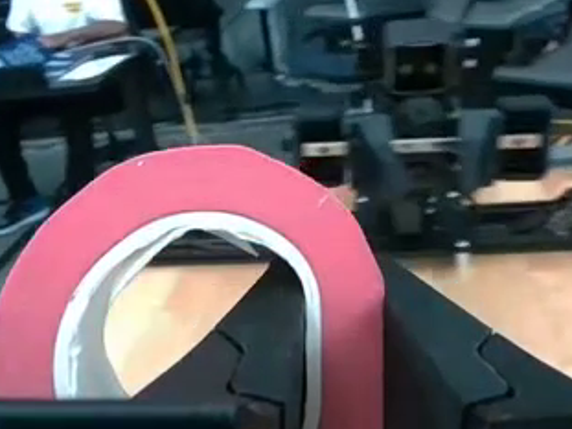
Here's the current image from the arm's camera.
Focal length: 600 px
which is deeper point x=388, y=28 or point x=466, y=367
point x=388, y=28

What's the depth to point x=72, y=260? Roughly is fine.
9 centimetres

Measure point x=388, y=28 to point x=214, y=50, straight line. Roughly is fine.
304 centimetres

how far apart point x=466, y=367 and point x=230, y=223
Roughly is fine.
4 centimetres

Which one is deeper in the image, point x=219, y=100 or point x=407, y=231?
point x=219, y=100

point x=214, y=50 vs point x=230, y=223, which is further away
point x=214, y=50

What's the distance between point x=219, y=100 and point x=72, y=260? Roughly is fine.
342 centimetres

